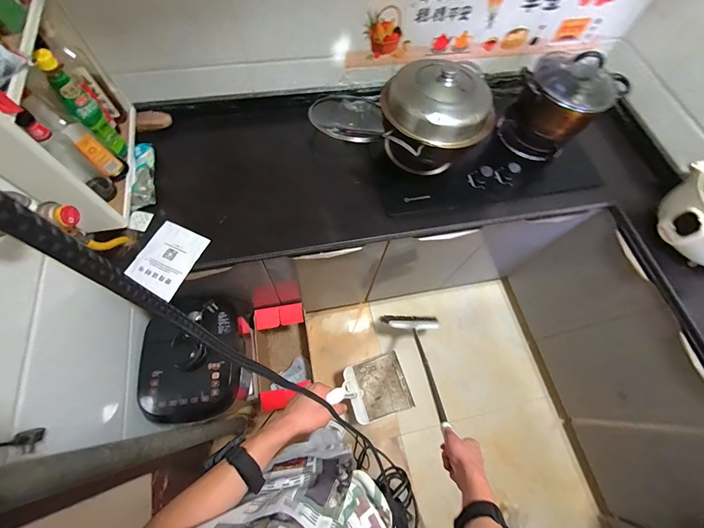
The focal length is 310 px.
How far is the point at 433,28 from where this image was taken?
0.92 meters

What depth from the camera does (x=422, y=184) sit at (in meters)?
1.19

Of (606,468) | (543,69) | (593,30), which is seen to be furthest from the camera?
(606,468)

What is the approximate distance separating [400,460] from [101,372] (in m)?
1.11

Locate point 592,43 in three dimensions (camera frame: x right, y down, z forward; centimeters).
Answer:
(82.4, -75.4, 106.2)

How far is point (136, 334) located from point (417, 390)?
1101mm

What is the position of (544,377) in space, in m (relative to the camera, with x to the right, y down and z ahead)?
(0.896, 0.528, 1.444)

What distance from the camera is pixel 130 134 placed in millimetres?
895

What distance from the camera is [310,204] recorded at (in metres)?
1.14

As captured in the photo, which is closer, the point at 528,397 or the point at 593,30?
the point at 593,30

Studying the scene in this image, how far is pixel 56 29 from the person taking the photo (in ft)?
2.27

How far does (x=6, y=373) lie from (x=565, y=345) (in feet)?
5.62

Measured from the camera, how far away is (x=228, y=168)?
114.0 cm

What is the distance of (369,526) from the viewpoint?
46.6cm

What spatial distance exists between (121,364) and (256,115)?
857 mm

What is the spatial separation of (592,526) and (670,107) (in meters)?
1.55

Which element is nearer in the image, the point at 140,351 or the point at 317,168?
the point at 140,351

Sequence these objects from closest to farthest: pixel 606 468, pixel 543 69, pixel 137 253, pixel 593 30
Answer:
1. pixel 137 253
2. pixel 543 69
3. pixel 593 30
4. pixel 606 468

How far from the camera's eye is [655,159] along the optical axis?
3.438 feet

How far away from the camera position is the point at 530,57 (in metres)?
1.06

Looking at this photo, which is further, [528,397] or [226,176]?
[528,397]

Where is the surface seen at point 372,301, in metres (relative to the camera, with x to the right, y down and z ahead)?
(0.105, 0.193, 1.580)

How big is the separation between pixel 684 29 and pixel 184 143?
61.93 inches
